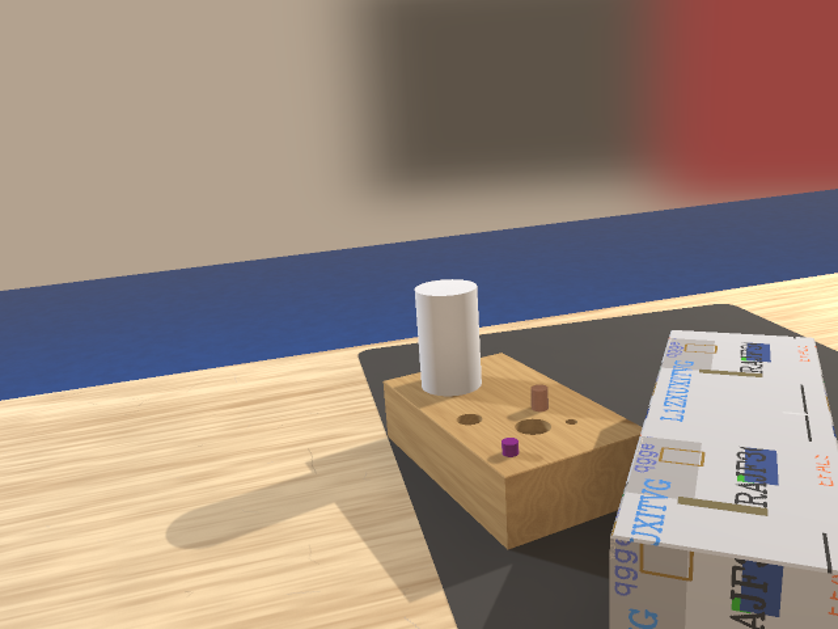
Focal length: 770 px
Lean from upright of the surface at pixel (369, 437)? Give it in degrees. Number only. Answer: 90
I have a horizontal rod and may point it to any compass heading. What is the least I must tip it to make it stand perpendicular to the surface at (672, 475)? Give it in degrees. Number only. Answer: 90
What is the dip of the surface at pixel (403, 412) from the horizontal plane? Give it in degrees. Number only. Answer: 90
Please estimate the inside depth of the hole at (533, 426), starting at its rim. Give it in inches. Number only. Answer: 0.3
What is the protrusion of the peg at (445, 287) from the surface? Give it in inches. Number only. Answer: 2.4
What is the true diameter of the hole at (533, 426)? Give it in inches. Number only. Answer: 0.7
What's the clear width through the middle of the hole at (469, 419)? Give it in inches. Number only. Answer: 0.6
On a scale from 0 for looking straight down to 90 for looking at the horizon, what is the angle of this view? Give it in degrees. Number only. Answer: 73
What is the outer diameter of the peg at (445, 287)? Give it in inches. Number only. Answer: 1.4
